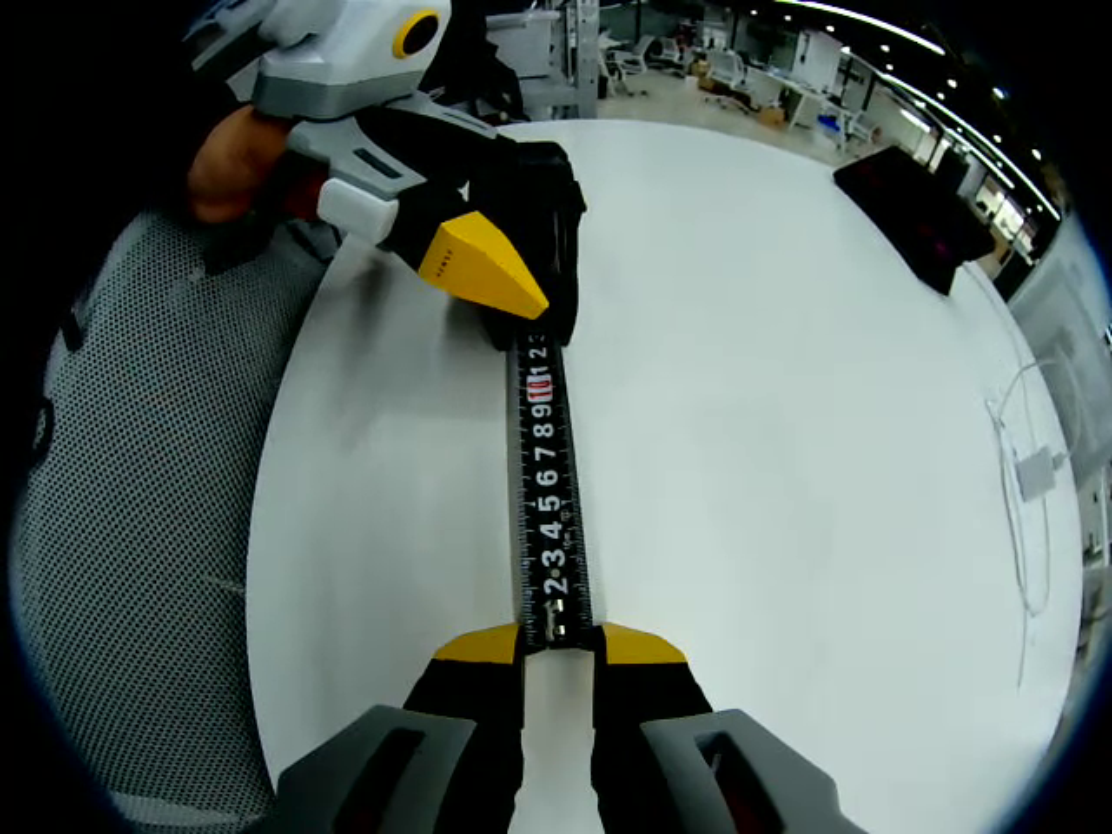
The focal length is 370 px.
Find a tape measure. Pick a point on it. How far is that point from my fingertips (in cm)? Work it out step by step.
Where the fingertips would meet: at (571, 608), depth: about 12.5 cm
Tape measure: at (553, 582), depth: about 11.2 cm
Ahead = object depth - fingertip depth = 11.2 - 12.5 = -1.3 cm
Right of the fingertips: about -0.6 cm
Down from the fingertips: about -1.6 cm
Total distance = sqrt(ahead^2 + right^2 + down^2) = sqrt((-1.3)^2 + (-0.6)^2 + (-1.6)^2) = 2.1 cm
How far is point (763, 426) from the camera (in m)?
0.157
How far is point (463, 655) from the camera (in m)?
0.079
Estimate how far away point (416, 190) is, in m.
0.108
